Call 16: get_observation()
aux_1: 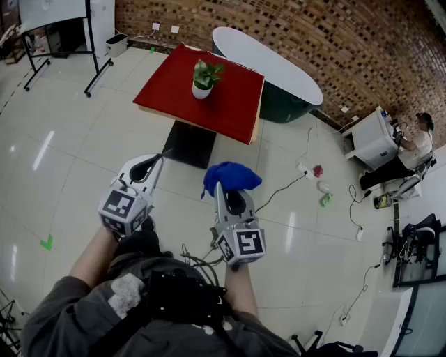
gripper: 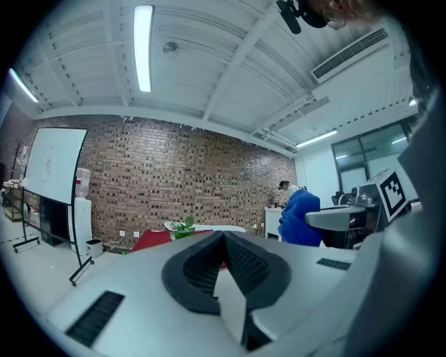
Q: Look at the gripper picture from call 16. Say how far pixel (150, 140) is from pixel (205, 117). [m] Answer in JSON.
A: {"answer_m": 1.37}
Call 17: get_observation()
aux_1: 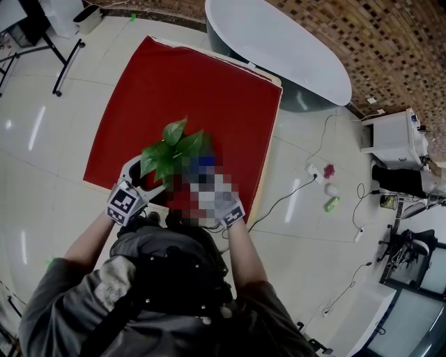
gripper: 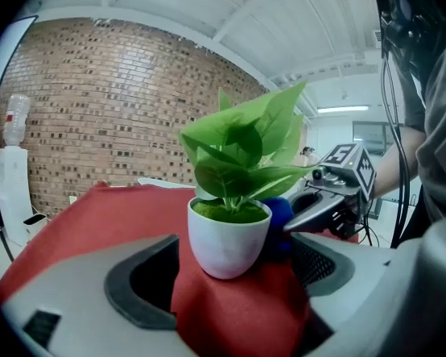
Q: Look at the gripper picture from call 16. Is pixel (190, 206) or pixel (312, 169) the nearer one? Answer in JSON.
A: {"answer": "pixel (190, 206)"}
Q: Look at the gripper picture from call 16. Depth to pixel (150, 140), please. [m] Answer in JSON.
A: {"answer_m": 1.82}
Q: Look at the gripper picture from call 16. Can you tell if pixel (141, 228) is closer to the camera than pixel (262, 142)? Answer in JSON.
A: {"answer": true}
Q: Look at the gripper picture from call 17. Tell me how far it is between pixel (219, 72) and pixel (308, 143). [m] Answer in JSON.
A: {"answer_m": 3.64}
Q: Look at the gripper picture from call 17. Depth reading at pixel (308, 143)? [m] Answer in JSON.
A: {"answer_m": 3.51}
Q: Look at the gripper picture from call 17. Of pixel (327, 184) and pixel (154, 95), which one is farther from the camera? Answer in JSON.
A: {"answer": "pixel (154, 95)"}
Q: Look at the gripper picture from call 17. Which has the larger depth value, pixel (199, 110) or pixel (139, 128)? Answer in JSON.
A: {"answer": "pixel (199, 110)"}
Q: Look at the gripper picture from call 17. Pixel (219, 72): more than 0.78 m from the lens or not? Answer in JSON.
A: {"answer": true}
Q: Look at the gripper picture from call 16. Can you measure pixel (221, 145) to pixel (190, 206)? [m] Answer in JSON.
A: {"answer_m": 1.54}
